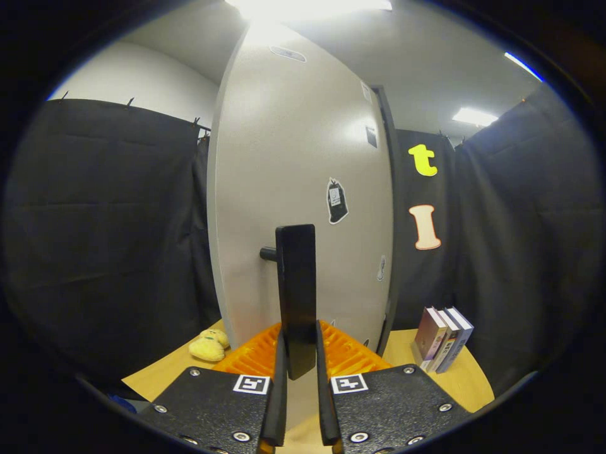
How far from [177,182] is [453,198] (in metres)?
1.606

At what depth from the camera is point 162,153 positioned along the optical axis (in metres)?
0.954

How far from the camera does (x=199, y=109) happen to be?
1.458 metres

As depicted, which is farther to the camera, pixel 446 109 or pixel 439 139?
pixel 446 109

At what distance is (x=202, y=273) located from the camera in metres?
1.055

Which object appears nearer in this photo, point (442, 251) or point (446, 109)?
point (442, 251)

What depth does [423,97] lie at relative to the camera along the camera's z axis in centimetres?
169.5

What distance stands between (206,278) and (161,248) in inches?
12.62

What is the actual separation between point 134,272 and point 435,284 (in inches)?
60.80

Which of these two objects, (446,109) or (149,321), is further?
(446,109)

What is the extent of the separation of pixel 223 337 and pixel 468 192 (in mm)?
1449

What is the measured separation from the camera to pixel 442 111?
1.668 meters

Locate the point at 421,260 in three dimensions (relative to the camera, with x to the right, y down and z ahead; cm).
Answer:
(60.9, 19.0, 93.0)

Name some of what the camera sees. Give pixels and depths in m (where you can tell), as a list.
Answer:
- white cabinet door (300, 189)
- wooden table (464, 378)
- yellow plush toy (209, 347): 0.533 m

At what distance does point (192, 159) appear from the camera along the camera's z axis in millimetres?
1195

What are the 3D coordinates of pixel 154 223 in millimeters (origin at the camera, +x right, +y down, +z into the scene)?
(-790, -31, 896)

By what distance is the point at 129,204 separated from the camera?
0.753m

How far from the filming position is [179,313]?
3.009ft
